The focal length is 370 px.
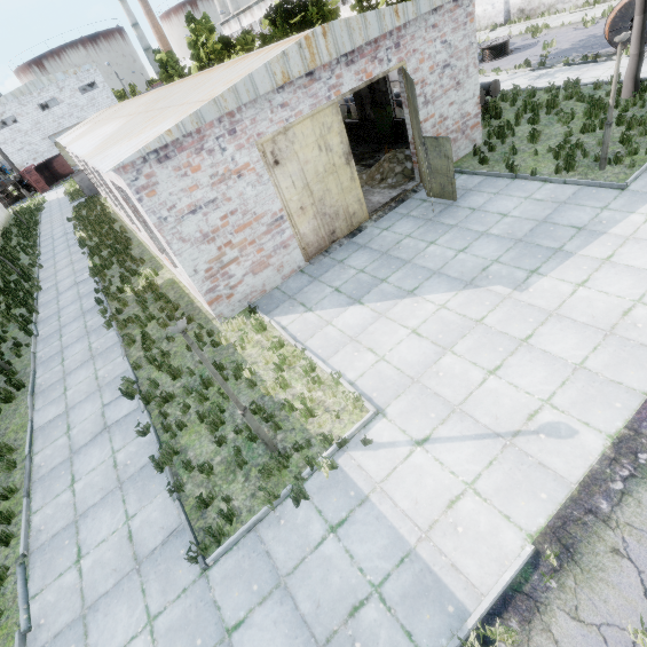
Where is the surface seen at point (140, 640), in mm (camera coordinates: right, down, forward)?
(-2789, 4811, 5652)

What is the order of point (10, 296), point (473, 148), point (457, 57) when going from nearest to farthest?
point (457, 57)
point (473, 148)
point (10, 296)

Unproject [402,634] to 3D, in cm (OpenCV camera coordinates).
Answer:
(99, 393, 476)

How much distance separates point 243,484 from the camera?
23.0ft

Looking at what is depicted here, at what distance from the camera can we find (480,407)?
663 cm

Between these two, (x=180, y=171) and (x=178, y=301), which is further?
(x=178, y=301)

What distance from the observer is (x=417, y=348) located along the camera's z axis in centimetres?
806

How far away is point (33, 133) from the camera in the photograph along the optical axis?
54.8 metres

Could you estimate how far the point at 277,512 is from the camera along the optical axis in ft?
21.0

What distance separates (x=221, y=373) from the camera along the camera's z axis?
29.7 feet

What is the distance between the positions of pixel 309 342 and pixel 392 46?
927cm

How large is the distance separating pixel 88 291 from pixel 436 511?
17.5 m

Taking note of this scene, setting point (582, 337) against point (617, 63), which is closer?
point (582, 337)

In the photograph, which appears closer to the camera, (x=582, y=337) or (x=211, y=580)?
(x=211, y=580)

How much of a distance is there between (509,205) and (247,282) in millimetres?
8175

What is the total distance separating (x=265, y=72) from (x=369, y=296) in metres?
6.17

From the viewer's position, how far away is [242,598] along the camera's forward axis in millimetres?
5631

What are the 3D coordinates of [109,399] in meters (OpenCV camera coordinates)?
(-6.07, 2.13, 10.32)

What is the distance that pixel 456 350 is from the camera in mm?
7691

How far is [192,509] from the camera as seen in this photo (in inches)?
275

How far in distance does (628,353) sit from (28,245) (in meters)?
34.4

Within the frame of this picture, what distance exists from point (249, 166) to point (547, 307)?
8054 mm

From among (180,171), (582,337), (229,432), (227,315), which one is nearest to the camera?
(582,337)
